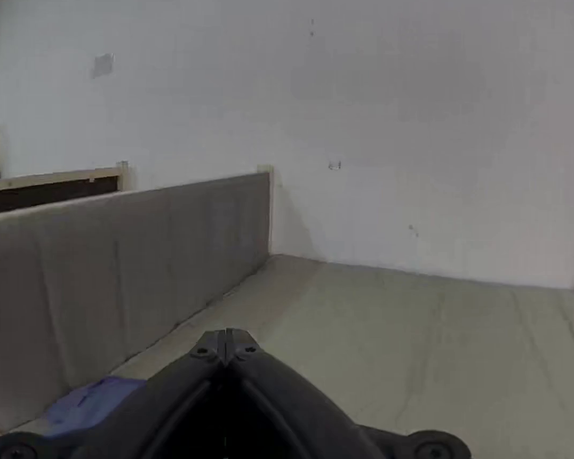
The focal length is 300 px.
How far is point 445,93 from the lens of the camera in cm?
98.3

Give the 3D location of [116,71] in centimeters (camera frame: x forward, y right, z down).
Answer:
(140.0, -95.6, -92.7)

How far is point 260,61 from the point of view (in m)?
1.17

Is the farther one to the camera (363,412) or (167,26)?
(167,26)

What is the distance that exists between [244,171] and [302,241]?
0.39 meters

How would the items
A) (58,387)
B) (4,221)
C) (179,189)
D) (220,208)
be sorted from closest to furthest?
(4,221) → (58,387) → (179,189) → (220,208)

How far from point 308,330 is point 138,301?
0.42 metres

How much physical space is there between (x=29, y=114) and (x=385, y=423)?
2.98 m

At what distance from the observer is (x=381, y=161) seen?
3.691 ft

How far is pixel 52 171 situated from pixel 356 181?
2.14 metres

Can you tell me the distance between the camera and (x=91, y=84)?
1.48 m

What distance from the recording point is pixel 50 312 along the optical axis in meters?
0.38

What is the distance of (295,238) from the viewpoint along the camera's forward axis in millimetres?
1305

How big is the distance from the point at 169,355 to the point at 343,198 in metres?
0.87

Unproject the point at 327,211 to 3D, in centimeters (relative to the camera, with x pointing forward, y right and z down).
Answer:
(123.7, 16.5, -7.2)

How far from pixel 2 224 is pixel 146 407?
1.391 feet

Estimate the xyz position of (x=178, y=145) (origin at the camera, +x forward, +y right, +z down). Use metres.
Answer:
(1.383, -0.523, -0.413)

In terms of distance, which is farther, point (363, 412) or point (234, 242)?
point (234, 242)

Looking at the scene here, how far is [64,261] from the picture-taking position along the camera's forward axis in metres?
0.40

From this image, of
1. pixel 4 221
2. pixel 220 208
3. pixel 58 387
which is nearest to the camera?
pixel 4 221

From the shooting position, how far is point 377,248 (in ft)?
3.95

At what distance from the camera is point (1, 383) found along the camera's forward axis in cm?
27.6
